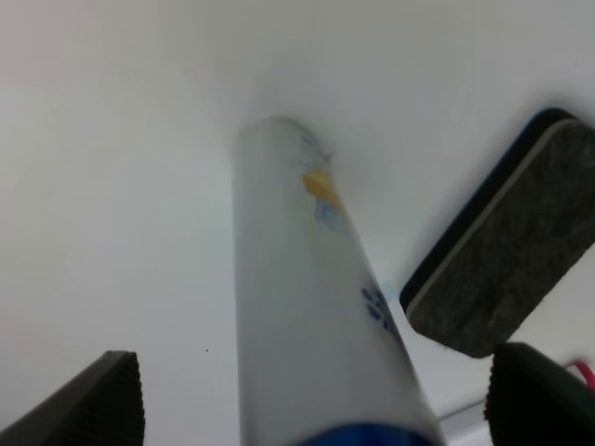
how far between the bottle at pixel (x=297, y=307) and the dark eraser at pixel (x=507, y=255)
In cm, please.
14.8 centimeters
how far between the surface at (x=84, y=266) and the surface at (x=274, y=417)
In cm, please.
16.5 centimeters
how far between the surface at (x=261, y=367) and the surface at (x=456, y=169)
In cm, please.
15.8 centimeters
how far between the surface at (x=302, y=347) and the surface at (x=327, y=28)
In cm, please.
13.6 centimeters
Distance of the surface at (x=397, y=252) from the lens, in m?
0.254 meters
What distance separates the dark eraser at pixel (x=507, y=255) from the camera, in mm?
234 millimeters
